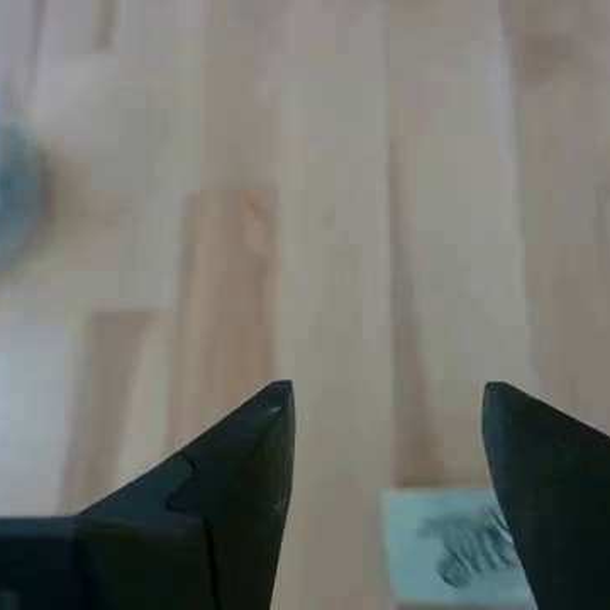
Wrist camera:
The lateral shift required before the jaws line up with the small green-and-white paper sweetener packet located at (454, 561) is 2.6 cm to the right.
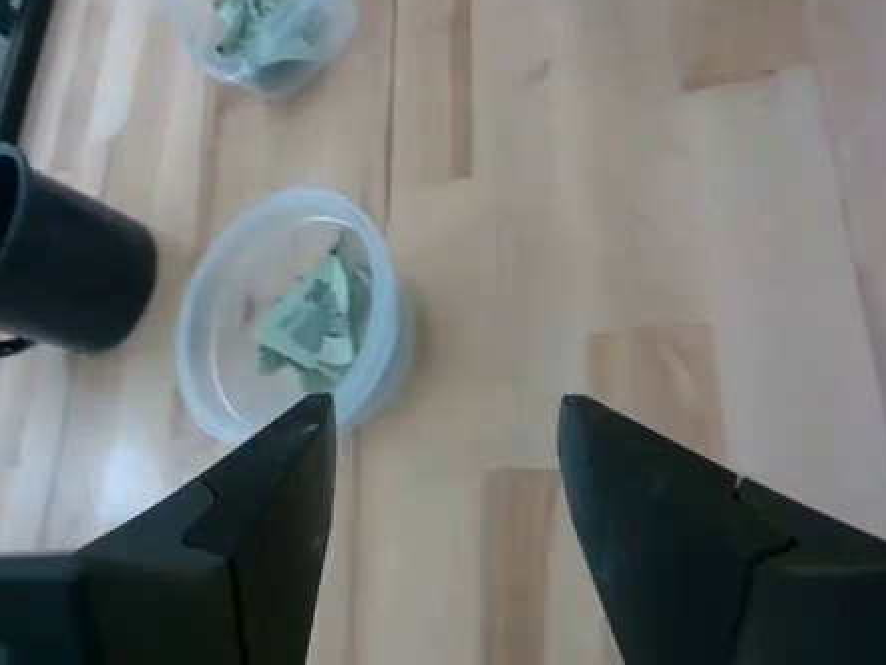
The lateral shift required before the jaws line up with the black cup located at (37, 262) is 18.6 cm to the left.
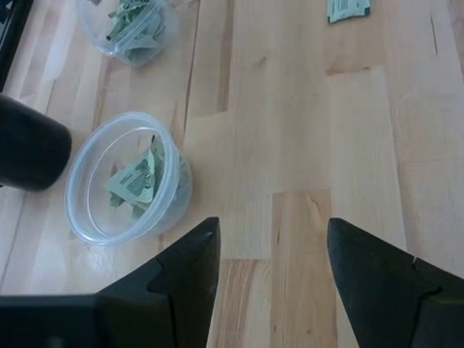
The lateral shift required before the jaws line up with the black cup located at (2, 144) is 24.2 cm to the left.
